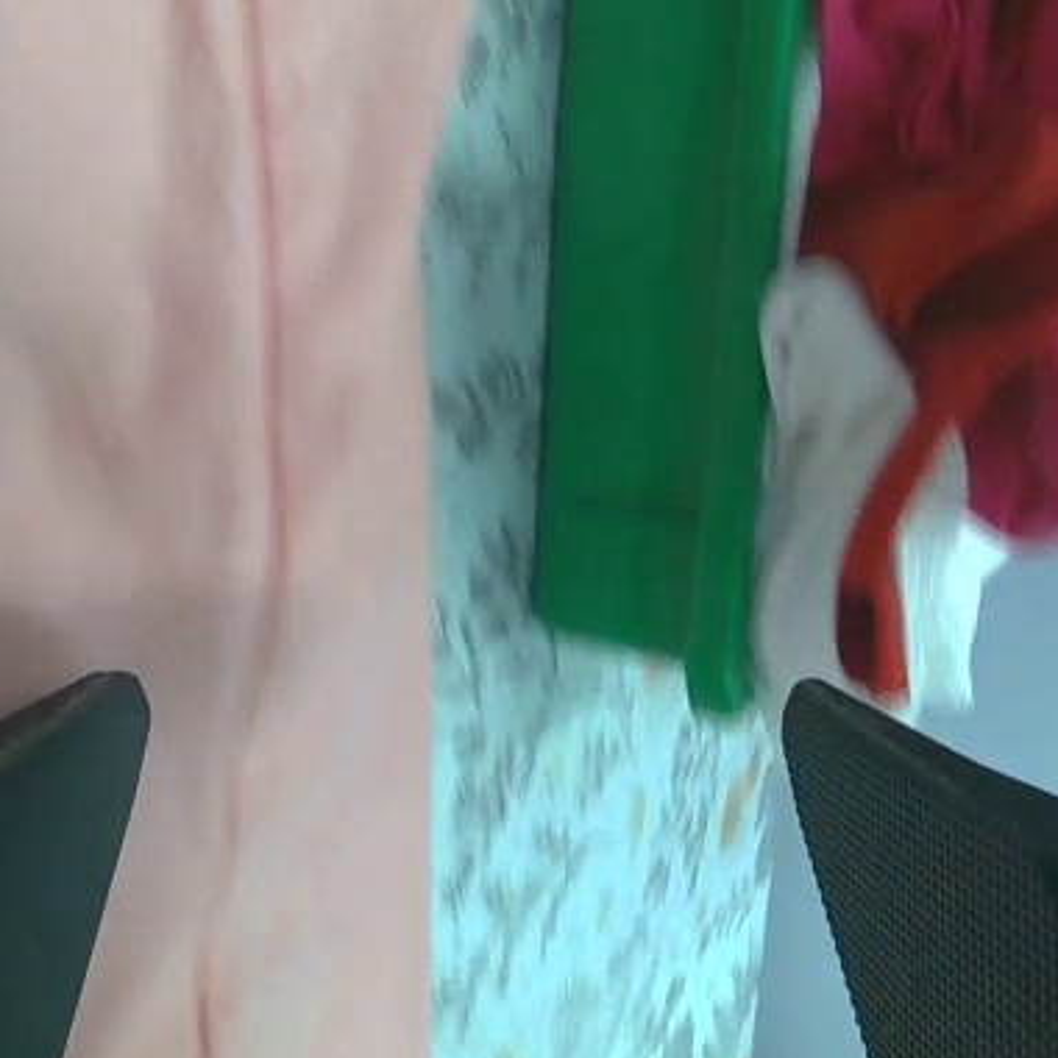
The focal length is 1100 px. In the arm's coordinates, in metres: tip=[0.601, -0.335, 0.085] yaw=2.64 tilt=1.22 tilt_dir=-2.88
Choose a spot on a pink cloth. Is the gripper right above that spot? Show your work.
Pink cloth: at (15, 304)
Where the gripper would land: (135, 647)
Error right in the image ≈ -0.022 m
Error up in the image ≈ 0.053 m
Image right, in the arm's axes = (cos(yaw), sin(yaw)) = (cos(2.64), sin(2.64)) = (-0.877, 0.481)
Image up, in the arm's axes = (-sin(yaw), cos(yaw)) = (-0.481, -0.877)
Move = error right · image right + error up · image up = -0.022 · (-0.877, 0.481) + 0.053 · (-0.481, -0.877) = (-0.006, -0.057) m
Target = tip + move = (0.601, -0.335) + (-0.006, -0.057) = (0.595, -0.392) m
Length of the move = √((-0.006)² + (-0.057)²) = 0.057 m
Lined up (within 0.02 m)? 0.057 ≥ 0.02, so no
